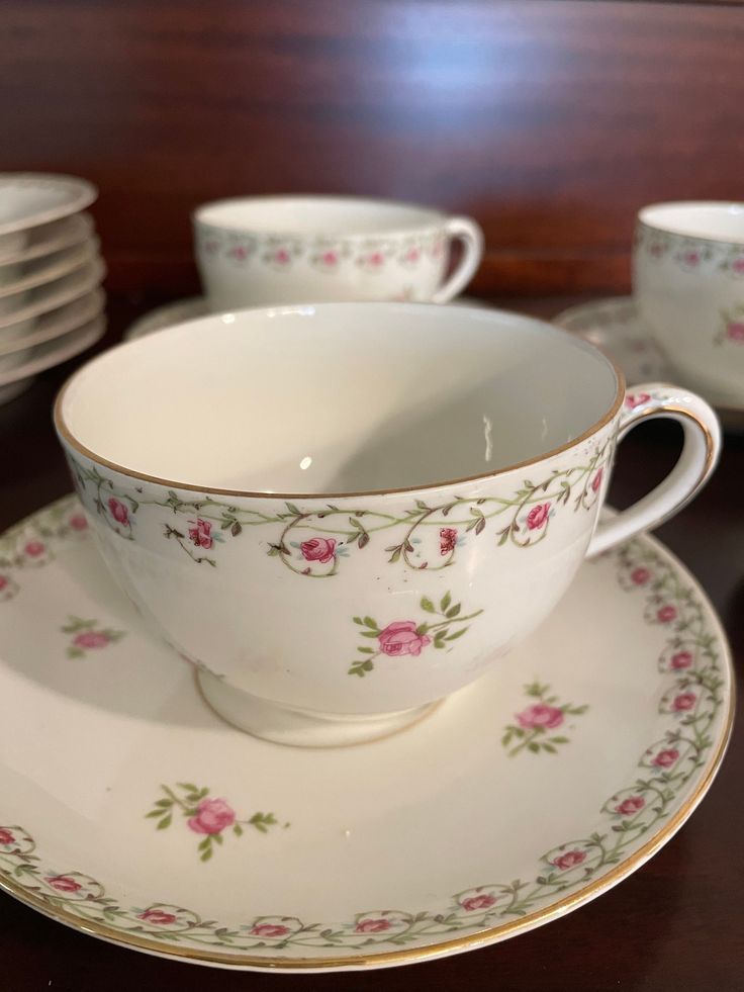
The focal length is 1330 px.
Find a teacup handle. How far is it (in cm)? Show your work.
Position in the image: (681, 471)
Edges: (600, 552), (691, 392)
Apparent size = sqrt((691 - 600)**2 + (552 - 392)**2) = 184 px
Actual size ~ 3.2 cm
Depth = focal length * actual size / apparent size = 1330 * 3.2 / 184 = 23.1 cm
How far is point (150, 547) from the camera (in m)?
0.199
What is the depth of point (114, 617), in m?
0.252
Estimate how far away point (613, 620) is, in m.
0.247
